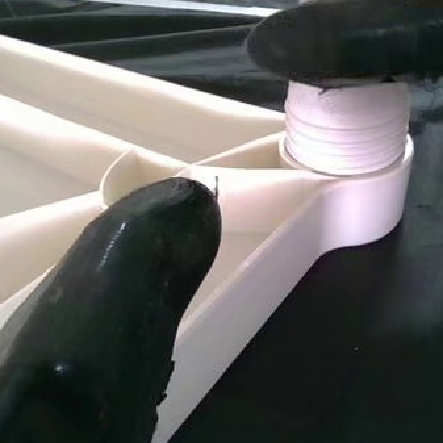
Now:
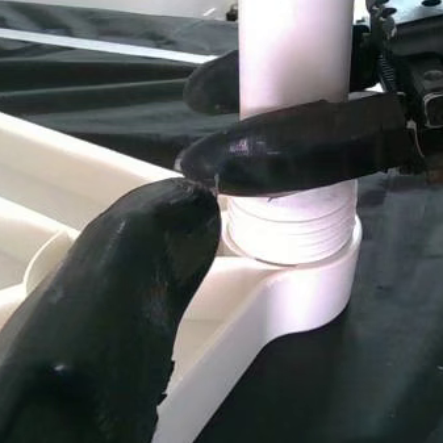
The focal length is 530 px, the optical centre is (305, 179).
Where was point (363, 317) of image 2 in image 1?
[407, 231]
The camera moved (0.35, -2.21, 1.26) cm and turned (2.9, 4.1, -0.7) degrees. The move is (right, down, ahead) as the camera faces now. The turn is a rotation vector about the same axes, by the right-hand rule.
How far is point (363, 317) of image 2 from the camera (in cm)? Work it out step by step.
In image 1: (407, 231)
Lens distortion: small
Without the rotation = (407, 231) rotated by (-2.9, -4.1, 0.7) degrees = (368, 259)
Shift in y = 259 - 317 = -58 px
Pixels from centre = 259 - 179 = 80 px
Depth = (focal length × move down - pixels from centre × move ahead) / shift = (530 × (-2.21) - 80 × 1.26) / (-58) = (-1171.3 - 100.8) / (-58) = -1272.1 / (-58) = 21.9 cm
